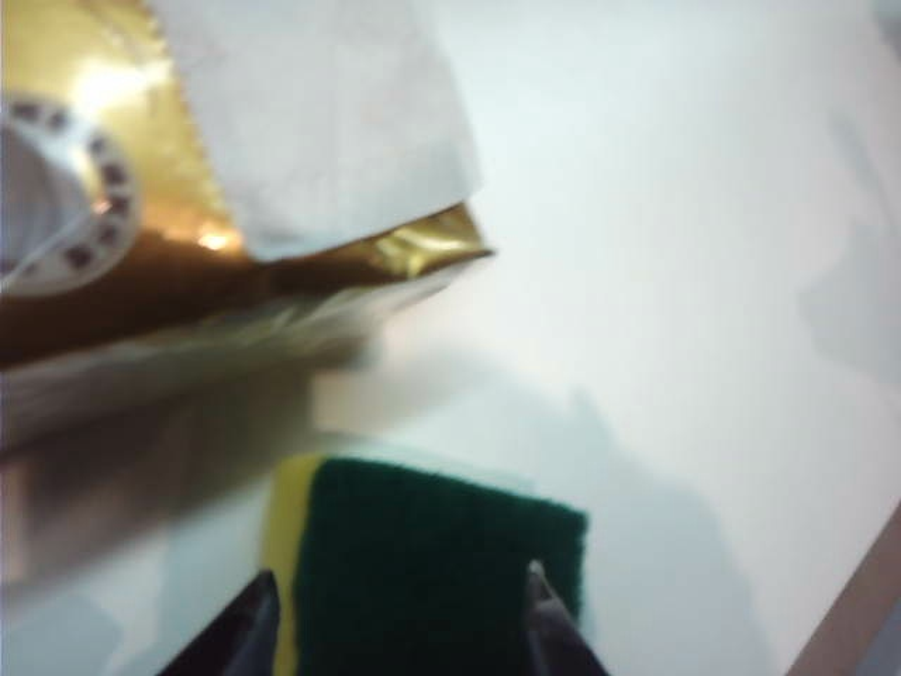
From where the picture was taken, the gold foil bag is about 3 inches away.
